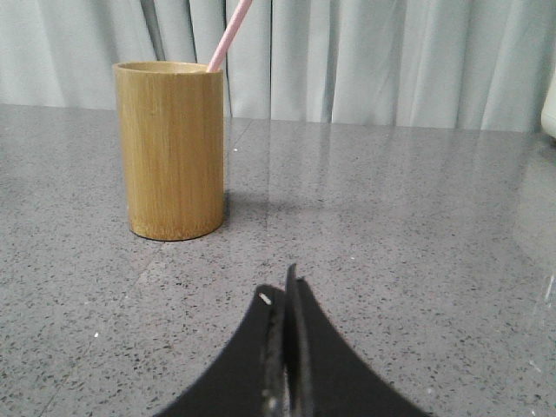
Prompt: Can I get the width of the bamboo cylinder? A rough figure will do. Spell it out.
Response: seventy-seven millimetres

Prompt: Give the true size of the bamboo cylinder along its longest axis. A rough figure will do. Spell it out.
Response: one hundred fifty millimetres

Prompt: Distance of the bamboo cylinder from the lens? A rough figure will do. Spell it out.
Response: three hundred fourteen millimetres

